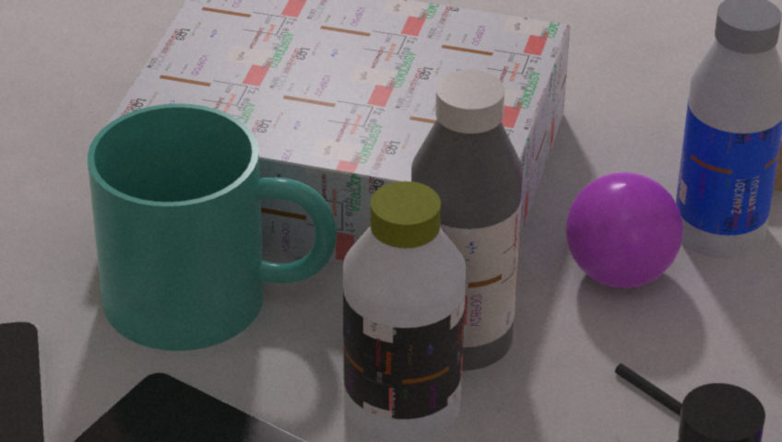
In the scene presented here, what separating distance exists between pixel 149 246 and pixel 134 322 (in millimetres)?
52

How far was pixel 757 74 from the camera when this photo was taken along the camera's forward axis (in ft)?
3.232

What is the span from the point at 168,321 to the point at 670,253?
24.2cm

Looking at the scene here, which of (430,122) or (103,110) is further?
(103,110)

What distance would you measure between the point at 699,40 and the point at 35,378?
45.1cm

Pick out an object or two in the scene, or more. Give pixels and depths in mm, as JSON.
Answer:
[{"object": "bottle", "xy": [477, 204], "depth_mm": 919}]

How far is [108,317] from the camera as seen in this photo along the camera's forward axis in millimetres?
1003

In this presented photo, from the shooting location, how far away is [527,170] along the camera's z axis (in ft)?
3.419

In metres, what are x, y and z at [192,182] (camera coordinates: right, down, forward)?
(-0.097, -0.019, 1.022)

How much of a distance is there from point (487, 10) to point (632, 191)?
0.256 meters

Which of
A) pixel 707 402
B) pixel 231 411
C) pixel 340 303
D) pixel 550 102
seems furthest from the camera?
pixel 550 102

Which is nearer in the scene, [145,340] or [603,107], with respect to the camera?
[145,340]

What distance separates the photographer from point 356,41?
1.090 meters

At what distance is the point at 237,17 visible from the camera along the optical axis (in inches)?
43.59

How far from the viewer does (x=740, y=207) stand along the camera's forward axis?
1.027m

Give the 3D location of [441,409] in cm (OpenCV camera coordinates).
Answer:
(2.3, 8.5, 93.8)

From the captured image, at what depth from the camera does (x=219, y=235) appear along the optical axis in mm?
955

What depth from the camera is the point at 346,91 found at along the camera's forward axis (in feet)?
3.461
